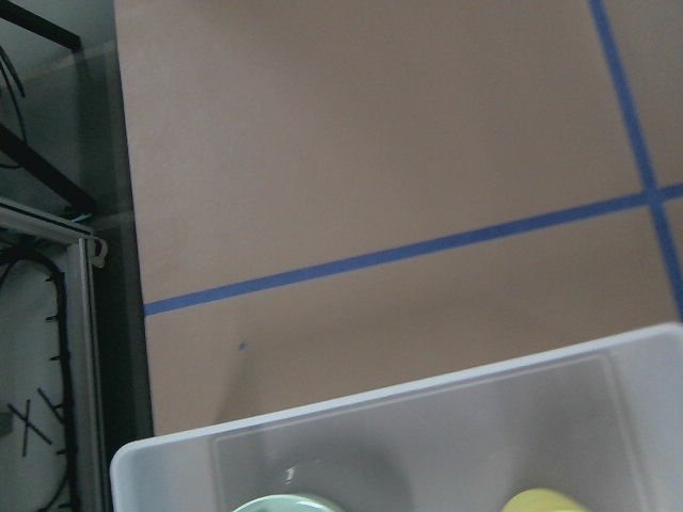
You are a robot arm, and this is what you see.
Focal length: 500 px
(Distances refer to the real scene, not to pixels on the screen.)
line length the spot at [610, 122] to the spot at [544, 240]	10.0 cm
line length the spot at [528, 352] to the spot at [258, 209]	23.1 cm
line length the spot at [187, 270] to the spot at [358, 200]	15.0 cm
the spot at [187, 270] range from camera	40.5 cm
